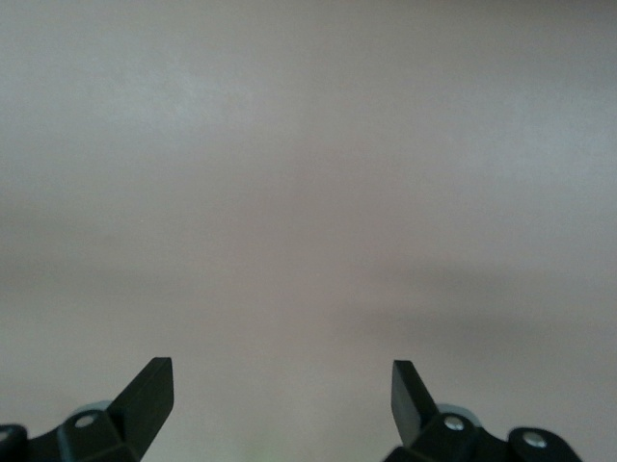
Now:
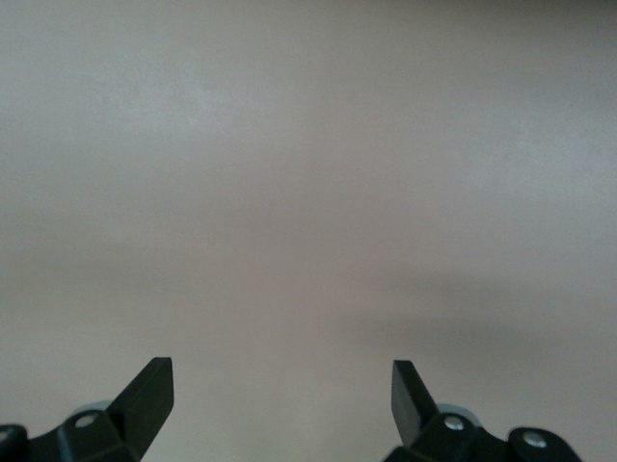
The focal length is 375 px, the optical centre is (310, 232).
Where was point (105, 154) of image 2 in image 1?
[91, 145]
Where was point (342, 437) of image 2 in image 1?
[340, 430]
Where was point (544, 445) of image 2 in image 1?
on the gripper
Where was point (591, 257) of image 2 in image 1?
[590, 239]
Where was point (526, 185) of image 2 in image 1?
[522, 167]
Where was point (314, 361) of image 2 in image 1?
[310, 352]
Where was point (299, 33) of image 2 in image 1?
[286, 16]
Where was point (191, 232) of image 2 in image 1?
[180, 223]
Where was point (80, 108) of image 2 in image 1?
[64, 98]
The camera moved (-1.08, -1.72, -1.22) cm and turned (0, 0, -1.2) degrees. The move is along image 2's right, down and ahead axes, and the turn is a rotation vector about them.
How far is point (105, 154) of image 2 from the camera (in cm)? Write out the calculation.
Same point in image 1: (91, 145)
Lens distortion: small
With the camera's turn undone = (91, 145) rotated by (0, 0, 1.2) degrees = (93, 140)
Shift in y = 140 − 154 = -14 px
Pixels from centre = 140 − 232 = -92 px
Depth = (focal length × move down − pixels from centre × move ahead) ÷ shift = (375 × (-1.72) − (-92) × (-1.22)) ÷ (-14) = (-645 − 112.24) ÷ (-14) = -757.24 ÷ (-14) = 54.1 cm
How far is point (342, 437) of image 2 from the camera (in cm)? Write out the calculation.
Same point in image 1: (340, 430)
Lens distortion: small
With the camera's turn undone = (340, 430) rotated by (0, 0, 1.2) degrees = (336, 431)
Shift in x = 336 − 342 = -6 px, too small to triangulate
Depth by eye ≈ 61.3 cm
